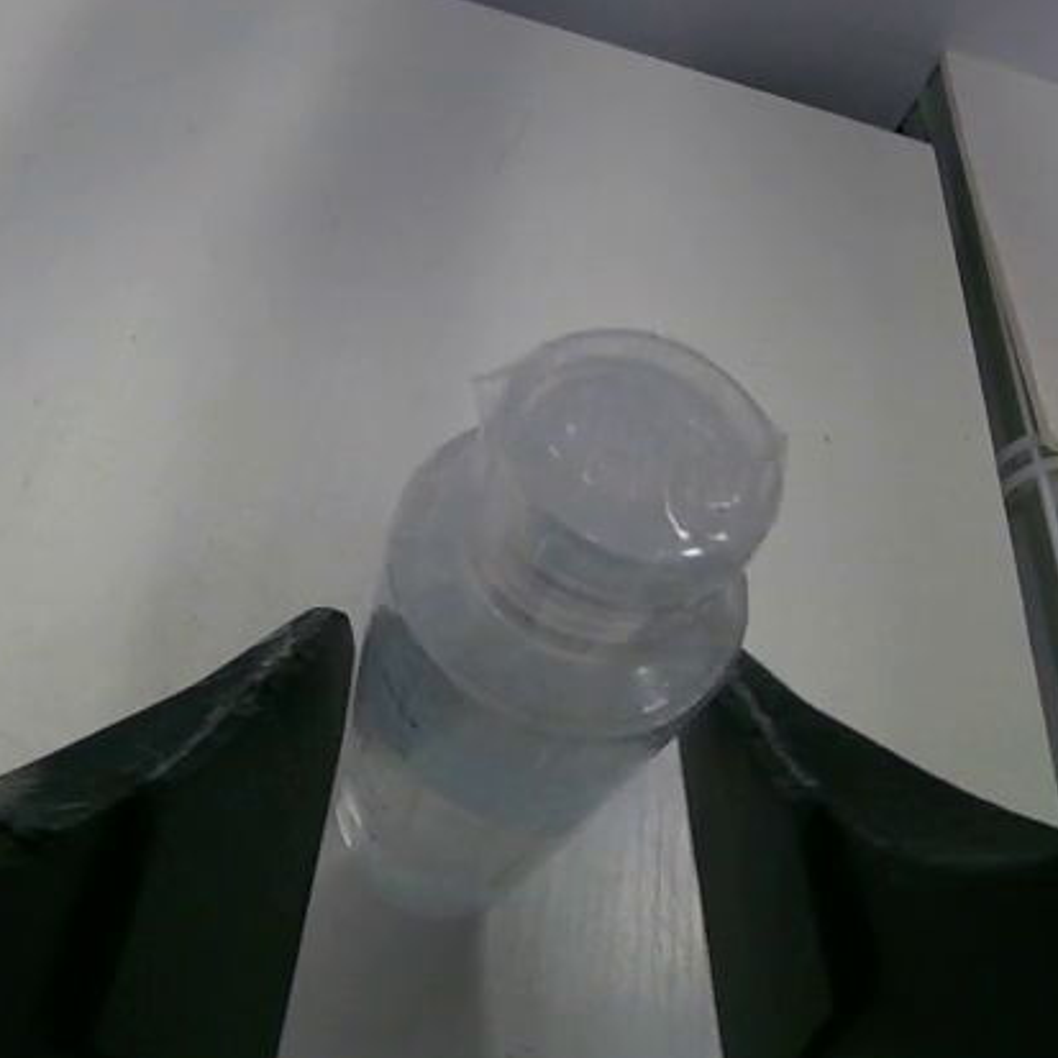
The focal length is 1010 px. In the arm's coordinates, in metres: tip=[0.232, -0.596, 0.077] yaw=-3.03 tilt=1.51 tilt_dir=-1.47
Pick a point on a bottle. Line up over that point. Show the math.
Bottle: pixel (559, 610)
Where the gripper would land: (448, 771)
Gap right in the picture ≈ -0.005 m (measured parallel to the ground, though from here the point appears right of the landing spot)
Gap up in the picture ≈ -0.025 m (measured parallel to the ground, though from here the point appears above the landing spot)
Picture right, in the arm's axes = (cos(yaw), sin(yaw)) = (cos(-3.03), sin(-3.03)) = (-0.994, -0.111)
Picture up, in the arm's axes = (-sin(yaw), cos(yaw)) = (0.111, -0.994)
Move = gap right * picture right + gap up * picture up = -0.005 * (-0.994, -0.111) + (-0.025) * (0.111, -0.994) = (0.002, 0.025) m
Goal = tip + move = (0.232, -0.596) + (0.002, 0.025) = (0.234, -0.571) m
Distance to move = sqrt(0.002^2 + 0.025^2) = 0.025 m
Lined up before the move (within 0.02 m)? 0.025 >= 0.02, so no
